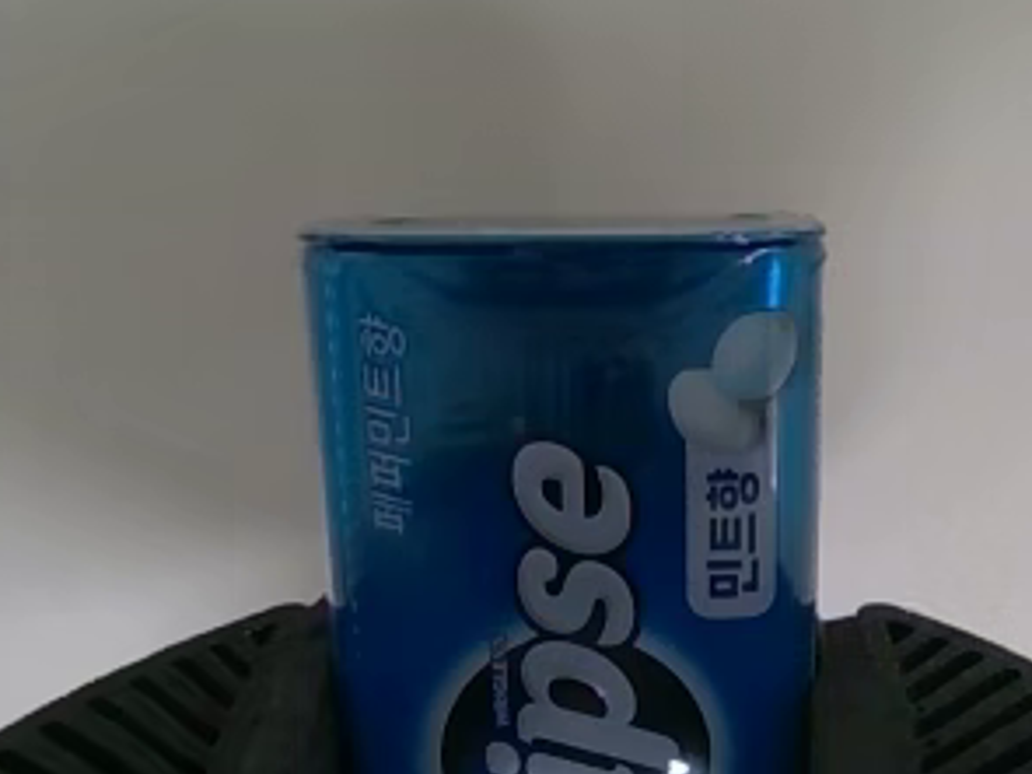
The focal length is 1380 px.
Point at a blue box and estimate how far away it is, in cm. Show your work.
Location: (568, 408)
Endpoints: (337, 671), (809, 667)
Size in the image = √((809 − 337)² + (671 − 667)²) = 472 px
Actual size ≈ 3.7 cm
Depth = focal length × actual size ÷ size in the image = 1380 × 3.7 ÷ 472 = 10.8 cm
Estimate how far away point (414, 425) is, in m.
0.10
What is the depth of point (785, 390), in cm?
10.0
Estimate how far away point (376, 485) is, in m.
0.10
